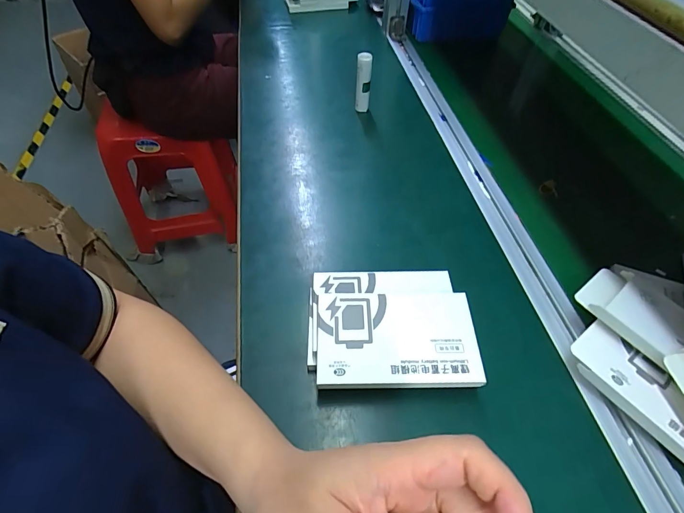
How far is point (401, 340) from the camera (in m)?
0.30
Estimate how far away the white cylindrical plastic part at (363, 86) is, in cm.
55.5
